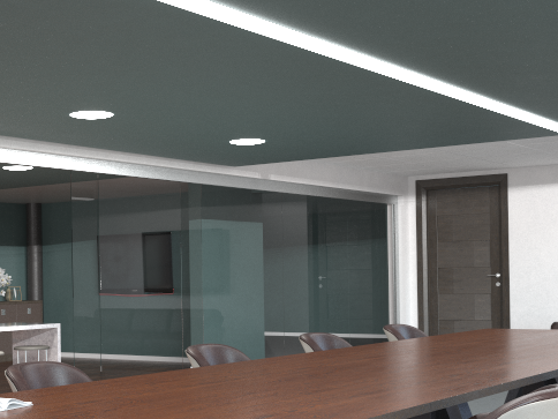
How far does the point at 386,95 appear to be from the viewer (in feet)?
17.9

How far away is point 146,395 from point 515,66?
2.44 metres

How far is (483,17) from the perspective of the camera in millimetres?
3892

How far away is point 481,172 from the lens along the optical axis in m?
11.3

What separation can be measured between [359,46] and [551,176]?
702 centimetres

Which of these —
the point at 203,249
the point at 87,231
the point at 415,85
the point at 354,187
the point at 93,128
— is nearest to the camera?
the point at 415,85

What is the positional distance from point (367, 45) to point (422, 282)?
295 inches

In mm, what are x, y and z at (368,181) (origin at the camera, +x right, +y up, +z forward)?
(923, 282, 10855)

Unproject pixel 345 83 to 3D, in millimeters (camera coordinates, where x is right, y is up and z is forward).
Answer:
(318, 609, 5091)

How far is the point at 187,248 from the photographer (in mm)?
8280

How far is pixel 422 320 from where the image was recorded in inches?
453

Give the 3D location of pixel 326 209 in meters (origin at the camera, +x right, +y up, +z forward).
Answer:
(0.47, 0.00, 10.27)

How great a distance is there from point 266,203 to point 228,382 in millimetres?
5604

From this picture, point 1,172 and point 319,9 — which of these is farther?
point 1,172

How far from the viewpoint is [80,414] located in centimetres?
289

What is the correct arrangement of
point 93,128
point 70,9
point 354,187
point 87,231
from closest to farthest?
1. point 70,9
2. point 93,128
3. point 87,231
4. point 354,187

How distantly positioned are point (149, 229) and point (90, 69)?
3.42 m

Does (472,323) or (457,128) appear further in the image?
(472,323)

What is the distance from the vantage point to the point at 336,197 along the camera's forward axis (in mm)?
10398

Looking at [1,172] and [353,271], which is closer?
[1,172]

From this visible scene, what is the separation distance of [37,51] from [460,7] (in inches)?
65.8

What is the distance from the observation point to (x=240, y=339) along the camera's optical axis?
886 centimetres

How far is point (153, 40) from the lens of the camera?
4046 millimetres
